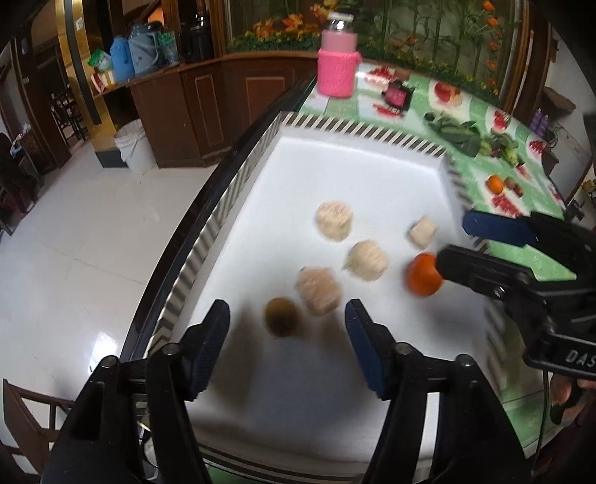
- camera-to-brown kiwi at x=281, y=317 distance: 13 cm
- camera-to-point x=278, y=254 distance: 18 cm
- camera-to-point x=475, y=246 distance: 16 cm
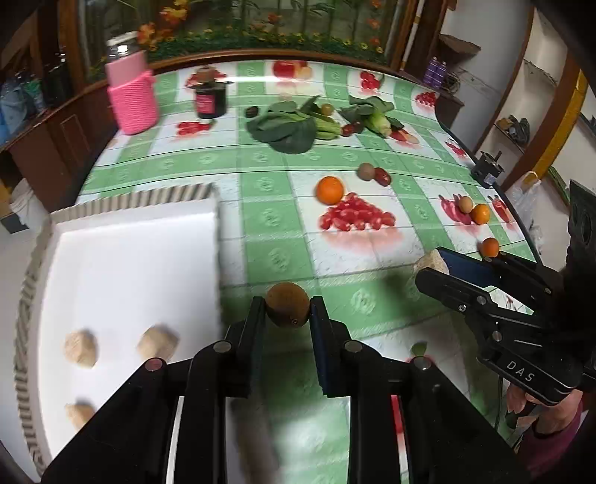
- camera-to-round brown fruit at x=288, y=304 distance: 11 cm
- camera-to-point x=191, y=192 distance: 19 cm
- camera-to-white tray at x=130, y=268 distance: 18 cm
